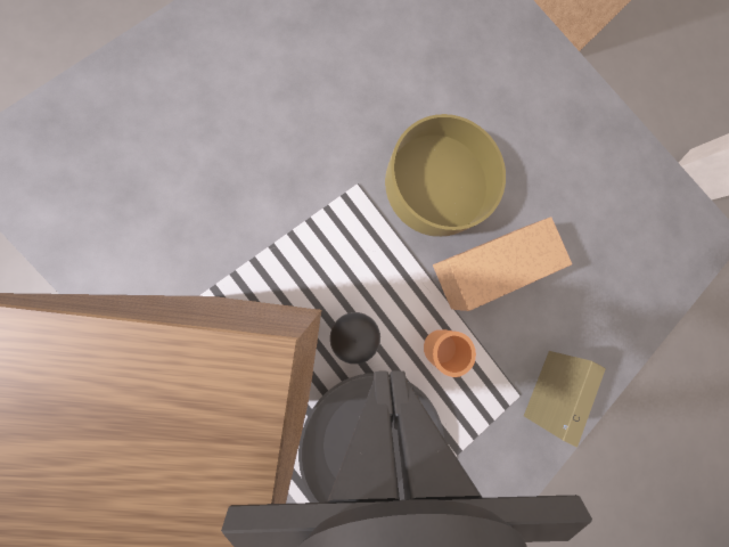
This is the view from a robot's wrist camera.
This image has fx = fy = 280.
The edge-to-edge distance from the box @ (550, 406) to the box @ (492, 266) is 102 millimeters.
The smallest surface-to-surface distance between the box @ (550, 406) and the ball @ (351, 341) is 215 millimeters.
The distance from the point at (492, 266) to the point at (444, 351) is 119 millimeters.
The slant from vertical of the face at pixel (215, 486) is 90°.
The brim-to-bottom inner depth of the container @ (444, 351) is 37 millimeters.
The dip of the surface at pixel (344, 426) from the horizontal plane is 0°.
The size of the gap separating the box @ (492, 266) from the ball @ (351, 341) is 99 millimeters.
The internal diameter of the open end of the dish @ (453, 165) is 135 millimeters.
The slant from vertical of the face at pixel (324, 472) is 67°.
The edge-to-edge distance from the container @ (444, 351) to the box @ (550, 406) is 112 millimeters.
